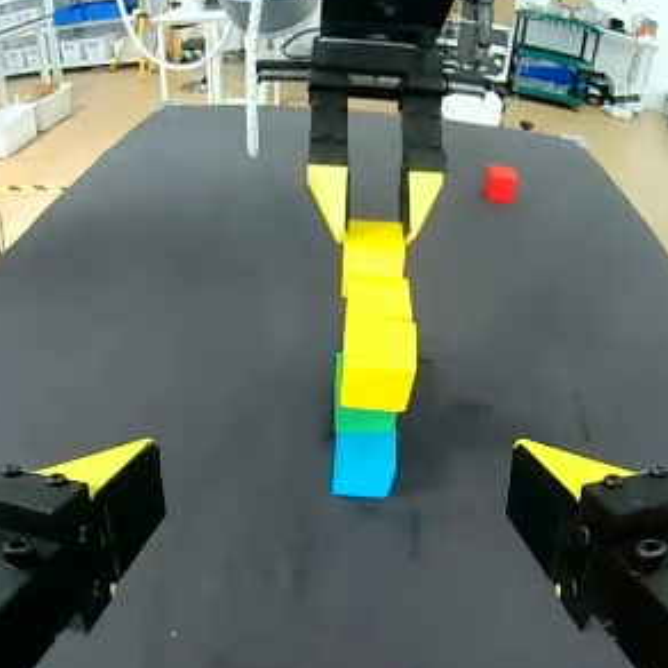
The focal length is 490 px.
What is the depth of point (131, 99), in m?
3.077
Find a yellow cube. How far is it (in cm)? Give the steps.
Position in the image: (380, 346)
Opposite edges: (374, 410), (383, 319)
Apparent size = √((383 - 374)² + (410 - 319)²) = 91 px
Actual size ≈ 4.1 cm
Distance from the camera = focal length · actual size / apparent size = 490 · 4.1 / 91 = 22.1 cm
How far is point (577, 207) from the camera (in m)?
0.519
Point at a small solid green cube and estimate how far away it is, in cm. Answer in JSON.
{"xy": [346, 419], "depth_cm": 23.3}
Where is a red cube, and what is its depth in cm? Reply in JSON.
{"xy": [504, 179], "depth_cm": 49.3}
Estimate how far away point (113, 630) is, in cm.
16.1
